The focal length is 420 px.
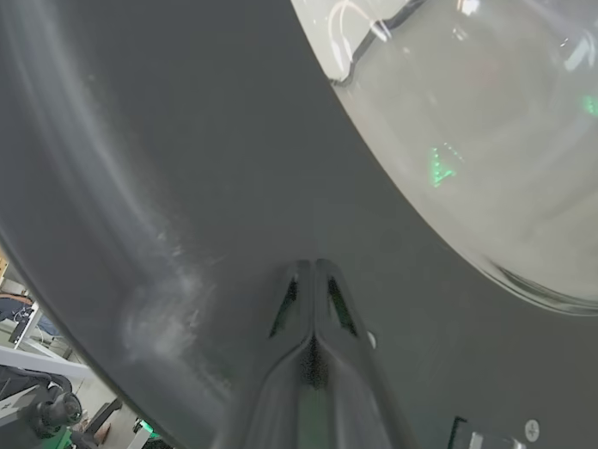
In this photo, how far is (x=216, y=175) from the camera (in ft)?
0.356

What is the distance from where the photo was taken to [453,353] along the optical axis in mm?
135

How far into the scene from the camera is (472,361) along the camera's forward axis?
0.138 meters

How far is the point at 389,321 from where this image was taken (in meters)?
0.125

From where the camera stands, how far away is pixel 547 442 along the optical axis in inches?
5.71

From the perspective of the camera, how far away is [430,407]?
0.131 m

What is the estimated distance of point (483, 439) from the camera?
0.135m

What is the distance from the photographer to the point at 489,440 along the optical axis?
0.445 ft
